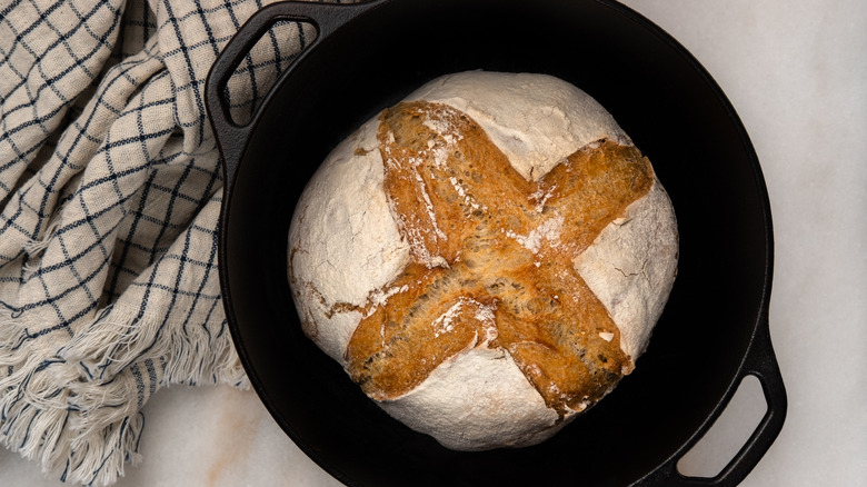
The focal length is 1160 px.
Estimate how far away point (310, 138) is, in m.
0.670
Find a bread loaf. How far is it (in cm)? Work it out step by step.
Pixel: (485, 258)
Opposite edges: (305, 331), (658, 185)
Size in the image = sqrt((658 - 305)^2 + (331 - 185)^2) = 382 px
Real size ≈ 19.8 cm
Depth = focal length * real size / size in the image = 1160 * 19.8 / 382 = 60.1 cm
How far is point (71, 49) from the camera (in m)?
0.658
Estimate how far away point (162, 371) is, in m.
0.675
